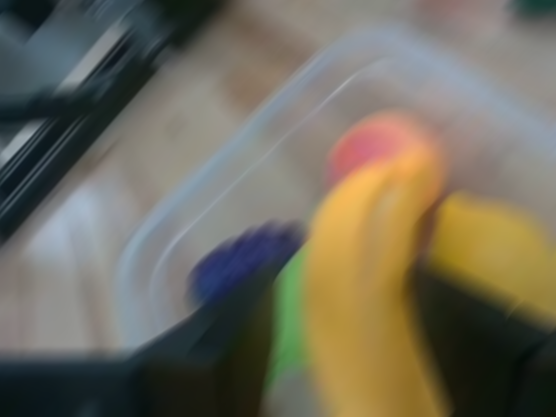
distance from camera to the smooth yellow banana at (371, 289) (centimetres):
11
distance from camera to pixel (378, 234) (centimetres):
11
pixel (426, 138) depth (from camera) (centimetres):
16
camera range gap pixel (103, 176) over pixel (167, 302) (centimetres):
18
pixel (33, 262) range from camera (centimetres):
38
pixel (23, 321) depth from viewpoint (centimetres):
35
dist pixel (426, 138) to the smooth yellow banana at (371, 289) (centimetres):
8
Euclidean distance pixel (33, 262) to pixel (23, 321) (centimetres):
6
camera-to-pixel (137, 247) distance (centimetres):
19
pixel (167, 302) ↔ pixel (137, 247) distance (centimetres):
3
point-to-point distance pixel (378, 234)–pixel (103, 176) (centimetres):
32
